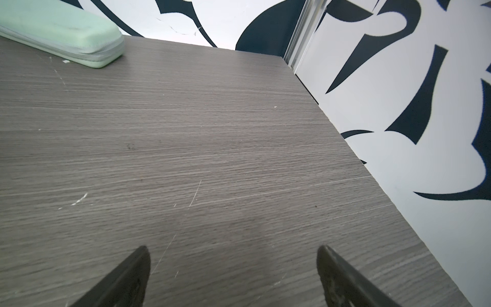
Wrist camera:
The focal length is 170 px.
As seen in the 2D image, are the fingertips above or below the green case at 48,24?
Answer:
below
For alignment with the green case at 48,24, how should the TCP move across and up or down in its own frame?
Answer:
left by 0.228 m, up by 0.124 m
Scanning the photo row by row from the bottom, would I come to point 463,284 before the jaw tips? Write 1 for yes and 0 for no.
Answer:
1
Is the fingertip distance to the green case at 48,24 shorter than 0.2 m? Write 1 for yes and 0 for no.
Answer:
0
